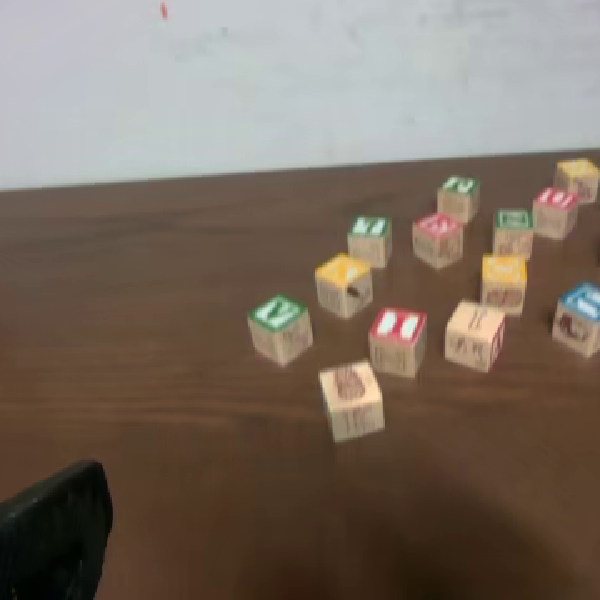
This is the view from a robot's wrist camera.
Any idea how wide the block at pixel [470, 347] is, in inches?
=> 1.4
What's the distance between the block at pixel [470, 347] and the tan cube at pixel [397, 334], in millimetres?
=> 46
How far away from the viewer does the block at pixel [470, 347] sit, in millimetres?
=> 335
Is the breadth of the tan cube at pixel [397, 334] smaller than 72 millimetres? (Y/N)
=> Y
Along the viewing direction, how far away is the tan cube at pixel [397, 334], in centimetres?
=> 33.4
